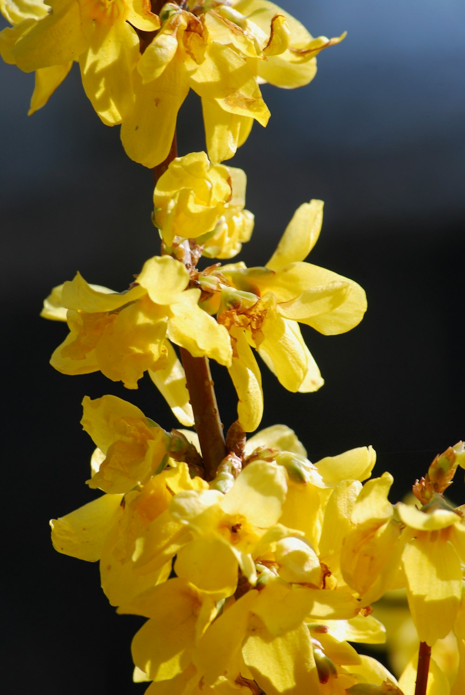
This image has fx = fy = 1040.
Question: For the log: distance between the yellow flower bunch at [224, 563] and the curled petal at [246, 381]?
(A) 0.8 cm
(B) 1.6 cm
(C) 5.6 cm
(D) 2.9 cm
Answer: D

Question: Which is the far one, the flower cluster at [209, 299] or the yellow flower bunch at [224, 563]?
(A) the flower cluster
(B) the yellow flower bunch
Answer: A

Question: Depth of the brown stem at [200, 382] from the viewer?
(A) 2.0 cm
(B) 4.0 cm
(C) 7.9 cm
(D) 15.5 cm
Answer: D

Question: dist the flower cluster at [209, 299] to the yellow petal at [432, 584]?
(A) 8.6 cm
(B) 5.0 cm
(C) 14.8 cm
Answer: B

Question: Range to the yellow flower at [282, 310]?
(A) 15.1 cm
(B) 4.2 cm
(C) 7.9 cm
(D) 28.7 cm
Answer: A

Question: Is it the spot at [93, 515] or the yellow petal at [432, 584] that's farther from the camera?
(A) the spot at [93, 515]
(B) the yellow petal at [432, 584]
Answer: A

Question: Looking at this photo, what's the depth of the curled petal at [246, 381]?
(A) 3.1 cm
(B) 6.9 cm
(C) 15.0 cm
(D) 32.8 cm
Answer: C

